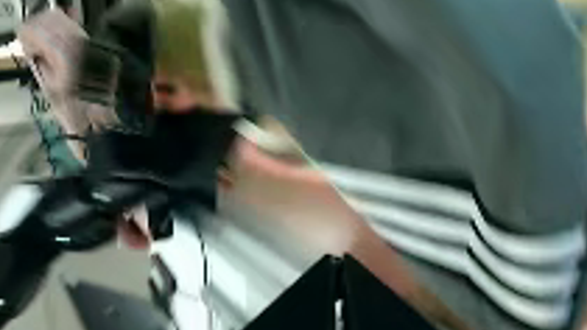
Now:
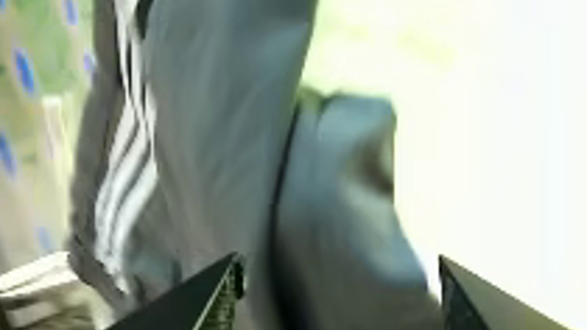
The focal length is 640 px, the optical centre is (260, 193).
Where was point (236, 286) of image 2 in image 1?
on the gripper
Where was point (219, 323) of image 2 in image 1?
on the gripper
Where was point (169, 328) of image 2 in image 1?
on the gripper
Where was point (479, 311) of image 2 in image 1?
on the gripper
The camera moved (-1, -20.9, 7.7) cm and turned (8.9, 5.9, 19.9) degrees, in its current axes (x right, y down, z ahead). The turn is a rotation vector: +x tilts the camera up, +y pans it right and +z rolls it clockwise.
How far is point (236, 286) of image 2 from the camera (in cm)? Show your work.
Match in image 1: it moves with the camera, so can't triangulate
Estimated depth ~ 15.7 cm
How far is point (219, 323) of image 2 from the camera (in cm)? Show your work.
Match in image 1: it moves with the camera, so can't triangulate
Estimated depth ~ 14.2 cm
